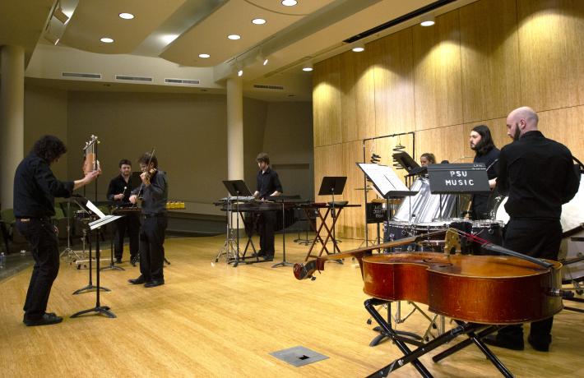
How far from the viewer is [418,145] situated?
27.0 feet

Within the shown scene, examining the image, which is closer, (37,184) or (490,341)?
(490,341)

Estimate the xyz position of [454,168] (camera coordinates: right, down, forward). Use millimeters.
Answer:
(927, -120, 2627)

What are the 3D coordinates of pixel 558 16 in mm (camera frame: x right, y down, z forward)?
(3631, -2344, 6266)

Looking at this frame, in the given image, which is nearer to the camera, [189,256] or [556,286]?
[556,286]

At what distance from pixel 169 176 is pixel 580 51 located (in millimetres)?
9064

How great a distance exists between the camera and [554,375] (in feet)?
7.91

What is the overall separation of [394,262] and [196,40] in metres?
7.01

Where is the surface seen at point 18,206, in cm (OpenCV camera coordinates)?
(-211, 14, 355)

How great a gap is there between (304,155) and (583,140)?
8295mm

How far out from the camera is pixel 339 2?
7.43m

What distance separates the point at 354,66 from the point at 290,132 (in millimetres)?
4121

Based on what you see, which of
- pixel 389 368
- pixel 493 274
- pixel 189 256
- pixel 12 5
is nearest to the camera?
pixel 493 274

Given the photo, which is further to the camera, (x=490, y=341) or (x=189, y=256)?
(x=189, y=256)

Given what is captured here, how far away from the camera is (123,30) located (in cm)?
729

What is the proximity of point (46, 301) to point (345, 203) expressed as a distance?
394cm

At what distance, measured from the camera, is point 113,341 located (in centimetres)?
317

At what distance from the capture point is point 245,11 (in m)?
6.80

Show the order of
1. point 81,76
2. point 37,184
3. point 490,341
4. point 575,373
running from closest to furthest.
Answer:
point 575,373 < point 490,341 < point 37,184 < point 81,76

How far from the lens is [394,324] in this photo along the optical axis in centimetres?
343

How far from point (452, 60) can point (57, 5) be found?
19.8 feet

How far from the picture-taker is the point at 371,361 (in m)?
2.66

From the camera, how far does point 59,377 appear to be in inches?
99.3
